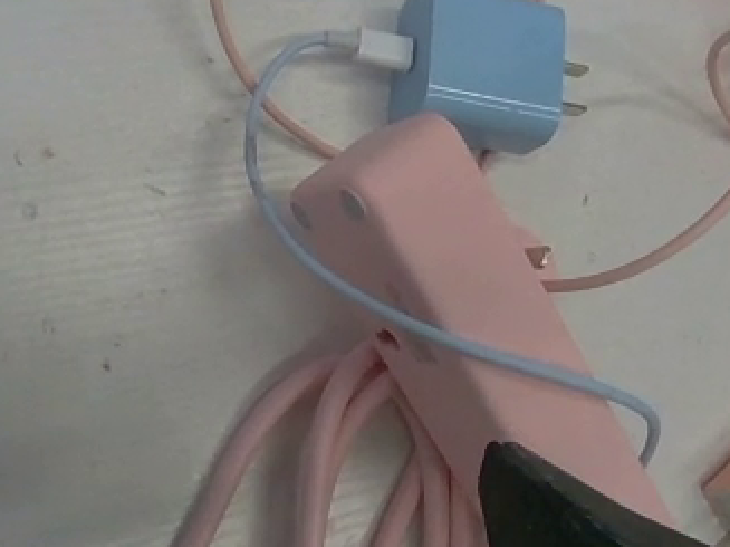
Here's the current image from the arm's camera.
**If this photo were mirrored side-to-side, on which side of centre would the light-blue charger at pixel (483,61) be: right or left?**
Left

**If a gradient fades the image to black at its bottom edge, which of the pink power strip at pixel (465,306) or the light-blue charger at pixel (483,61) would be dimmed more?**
The pink power strip

